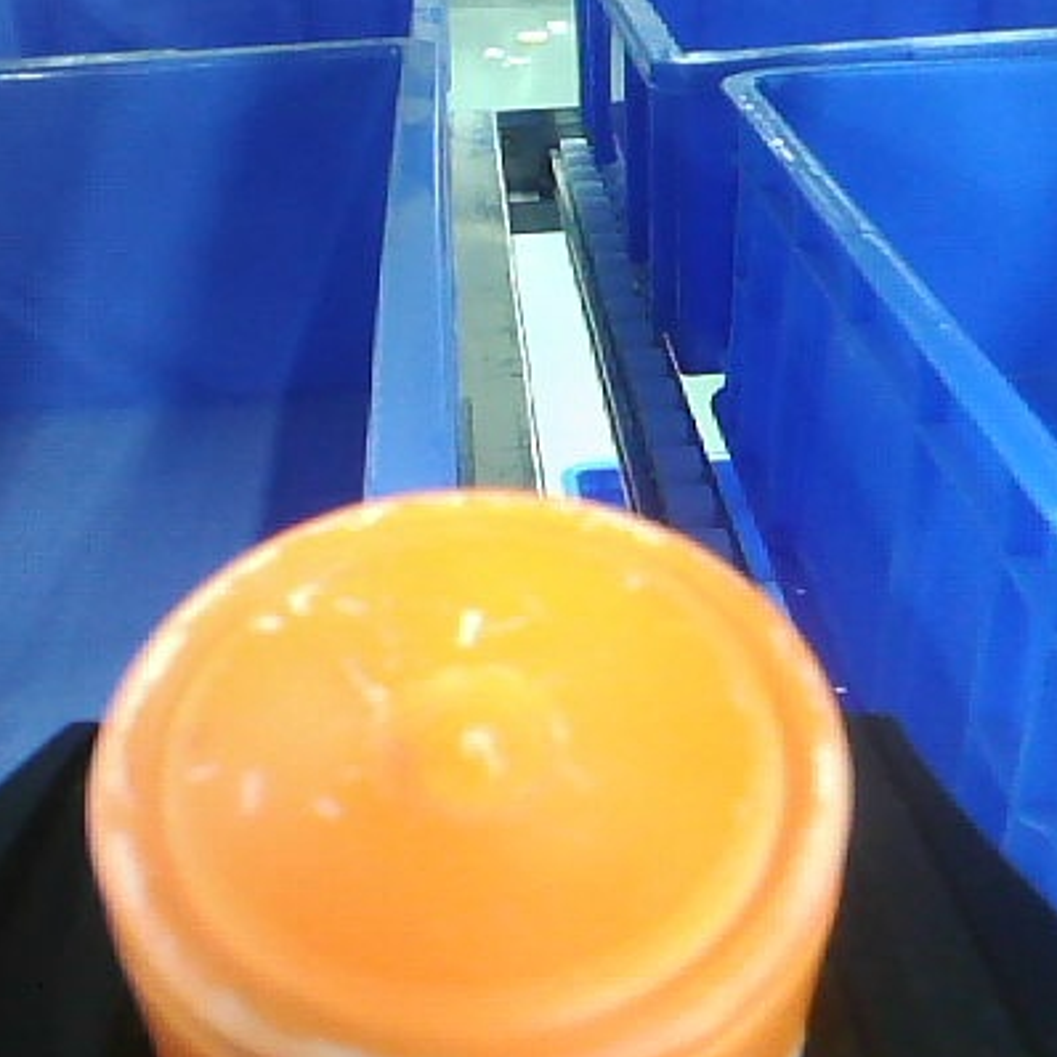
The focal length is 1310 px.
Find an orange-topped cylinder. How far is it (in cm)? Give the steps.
Pixel: (468, 758)
Edges: (91, 807), (851, 807)
Size in pixels = 851 − 91 = 760 px
Physical size ≈ 4.7 cm
Depth = focal length × physical size / size in pixels = 1310 × 4.7 / 760 = 8.1 cm
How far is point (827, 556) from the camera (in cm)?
45.2
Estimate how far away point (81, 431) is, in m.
0.616
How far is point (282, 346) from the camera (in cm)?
62.6
